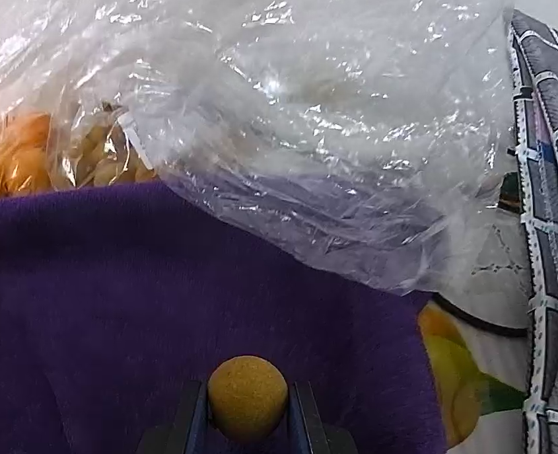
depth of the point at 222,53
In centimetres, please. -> 18.6 cm
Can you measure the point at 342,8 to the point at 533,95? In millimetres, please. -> 119 mm
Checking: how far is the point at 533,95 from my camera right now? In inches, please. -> 7.4 in
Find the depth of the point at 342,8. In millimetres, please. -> 154 mm
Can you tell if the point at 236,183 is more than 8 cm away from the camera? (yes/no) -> Yes
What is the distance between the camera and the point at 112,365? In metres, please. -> 0.141 m
